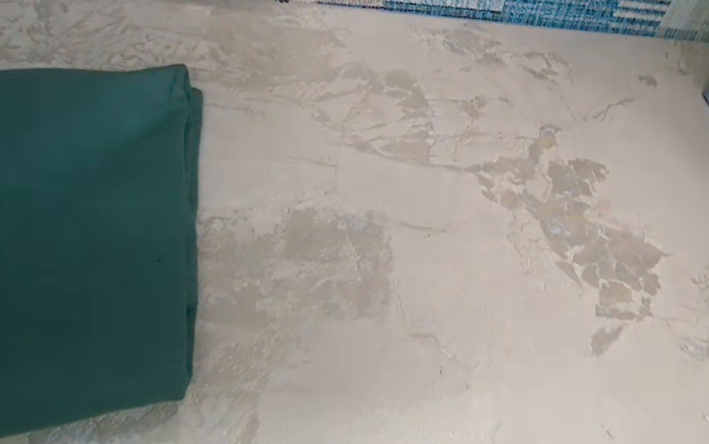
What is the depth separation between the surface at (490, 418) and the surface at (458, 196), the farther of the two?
roughly 8.9 cm

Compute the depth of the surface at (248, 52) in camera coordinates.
roughly 49.7 cm

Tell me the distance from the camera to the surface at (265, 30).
roughly 51.2 cm

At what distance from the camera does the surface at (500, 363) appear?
roughly 36.2 cm

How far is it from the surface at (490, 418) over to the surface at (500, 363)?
roughly 3.5 cm

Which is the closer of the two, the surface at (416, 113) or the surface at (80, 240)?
the surface at (80, 240)

